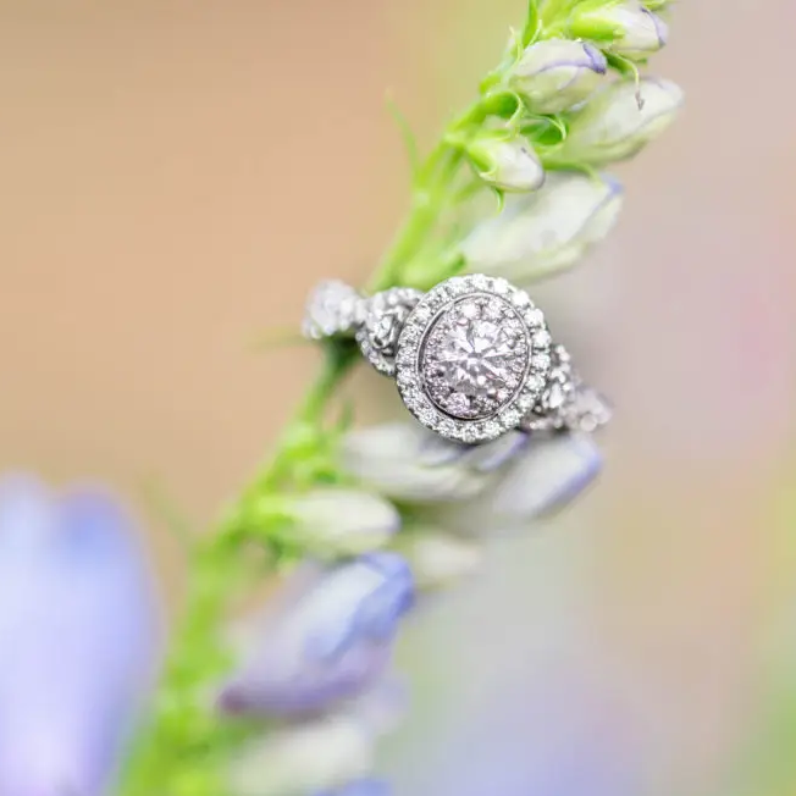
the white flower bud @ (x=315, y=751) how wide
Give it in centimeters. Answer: 0.5 cm.
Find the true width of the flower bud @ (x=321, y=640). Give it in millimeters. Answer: 8 mm.
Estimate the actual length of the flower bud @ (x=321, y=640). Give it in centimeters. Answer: 1.5 cm.
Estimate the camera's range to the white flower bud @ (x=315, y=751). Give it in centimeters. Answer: 15.0 cm.
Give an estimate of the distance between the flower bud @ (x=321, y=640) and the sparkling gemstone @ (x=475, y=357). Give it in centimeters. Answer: 2.0 cm.
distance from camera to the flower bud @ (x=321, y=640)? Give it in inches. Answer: 5.7 in.
